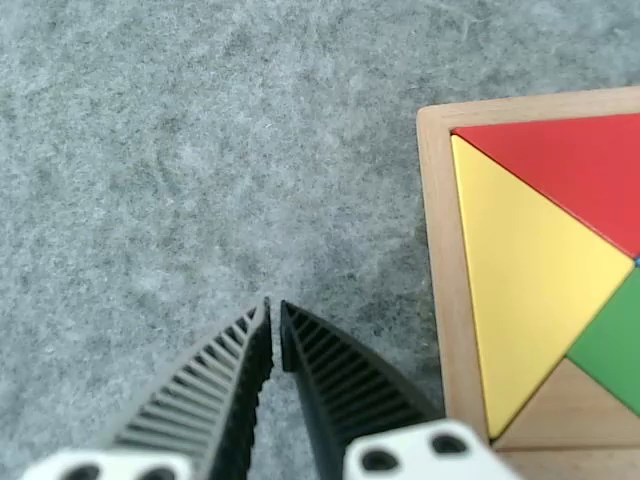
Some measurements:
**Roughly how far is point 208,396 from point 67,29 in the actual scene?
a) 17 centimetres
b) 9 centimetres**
a

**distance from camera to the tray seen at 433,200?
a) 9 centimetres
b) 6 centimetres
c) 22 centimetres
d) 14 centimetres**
d

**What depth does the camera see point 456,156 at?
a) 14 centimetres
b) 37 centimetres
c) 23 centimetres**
a

